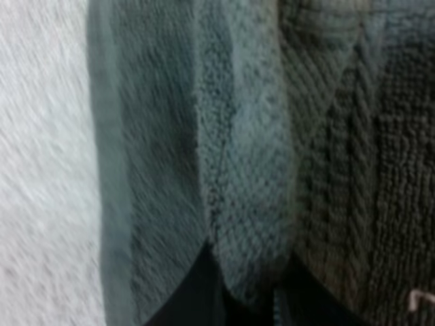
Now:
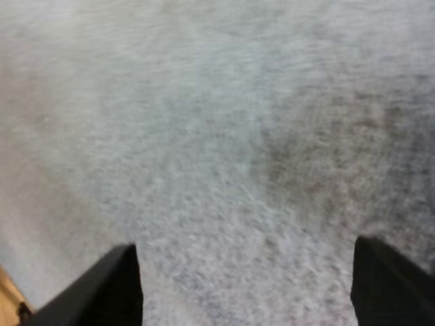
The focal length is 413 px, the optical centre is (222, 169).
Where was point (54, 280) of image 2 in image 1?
out of view
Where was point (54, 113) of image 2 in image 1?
out of view
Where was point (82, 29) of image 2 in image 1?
out of view
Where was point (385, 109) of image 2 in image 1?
[35, 168]
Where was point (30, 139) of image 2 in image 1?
out of view
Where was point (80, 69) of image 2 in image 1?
out of view
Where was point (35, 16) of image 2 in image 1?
out of view
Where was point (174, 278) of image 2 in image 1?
out of view
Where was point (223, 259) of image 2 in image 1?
out of view
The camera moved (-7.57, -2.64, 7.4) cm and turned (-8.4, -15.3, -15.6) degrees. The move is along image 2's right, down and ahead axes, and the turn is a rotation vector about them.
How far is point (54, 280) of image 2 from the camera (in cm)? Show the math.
Match in image 1: out of view, so can't triangulate
Depth by eye ≈ 32.9 cm
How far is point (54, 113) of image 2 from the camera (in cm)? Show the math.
Match in image 1: out of view, so can't triangulate
Depth by eye ≈ 26.1 cm
